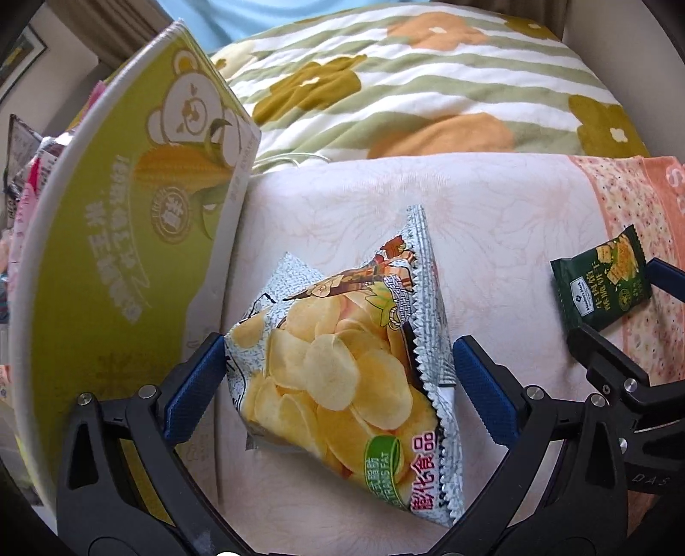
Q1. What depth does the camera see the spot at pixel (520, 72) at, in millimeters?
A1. 394 millimeters

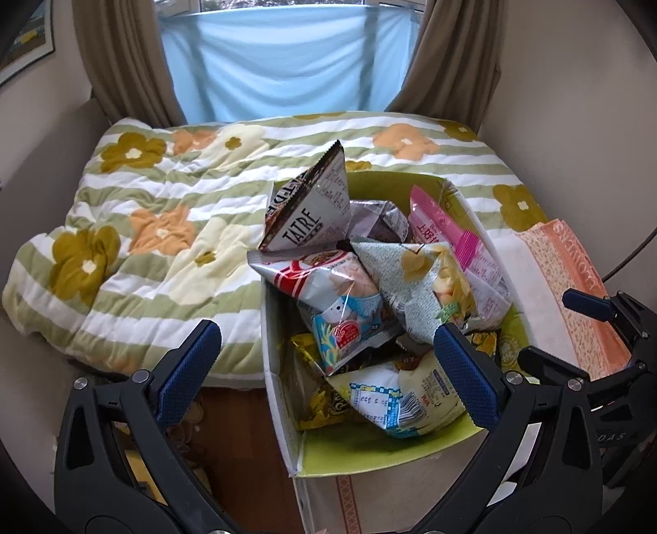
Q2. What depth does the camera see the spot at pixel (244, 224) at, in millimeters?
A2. 725 millimeters

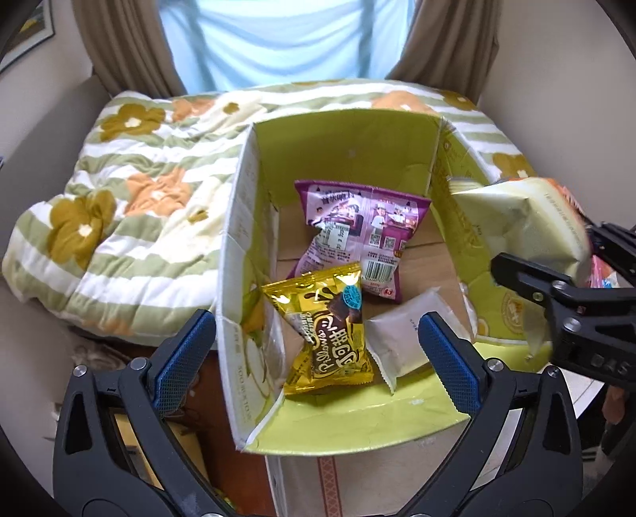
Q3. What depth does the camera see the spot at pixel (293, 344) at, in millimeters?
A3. 253 millimeters

